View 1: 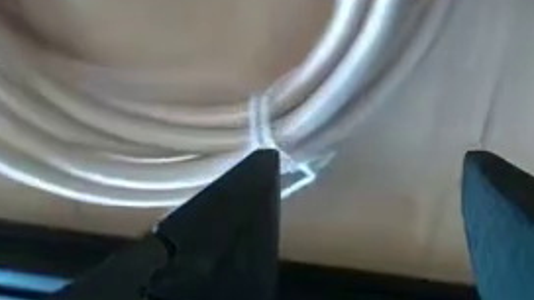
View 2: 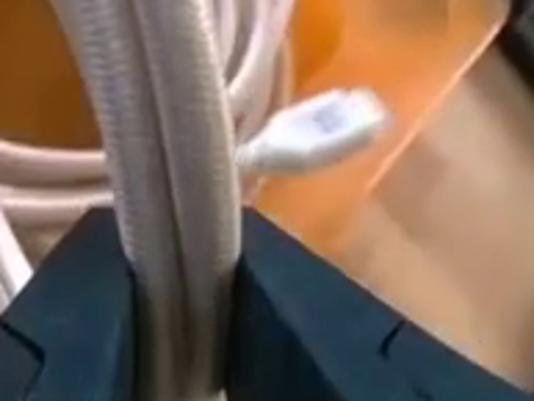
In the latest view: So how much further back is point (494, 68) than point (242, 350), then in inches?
12.9 inches

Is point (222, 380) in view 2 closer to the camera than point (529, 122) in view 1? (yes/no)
yes

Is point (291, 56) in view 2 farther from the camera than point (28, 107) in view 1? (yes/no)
yes

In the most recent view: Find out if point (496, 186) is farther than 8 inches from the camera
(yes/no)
yes

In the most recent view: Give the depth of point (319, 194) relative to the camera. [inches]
12.1 inches

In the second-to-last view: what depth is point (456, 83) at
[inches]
6.3 inches

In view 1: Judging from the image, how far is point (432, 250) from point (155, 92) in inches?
3.8 inches

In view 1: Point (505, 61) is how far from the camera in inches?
6.1 inches

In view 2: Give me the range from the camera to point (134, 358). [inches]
3.5 inches

